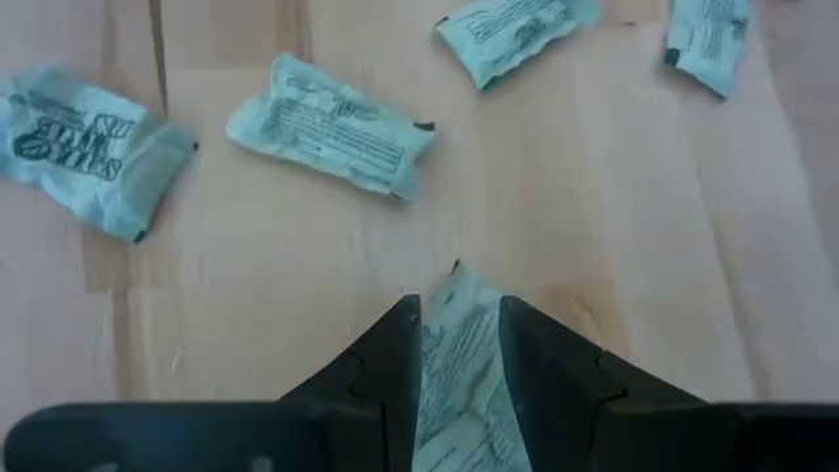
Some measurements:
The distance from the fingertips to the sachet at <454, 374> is 2.3cm.
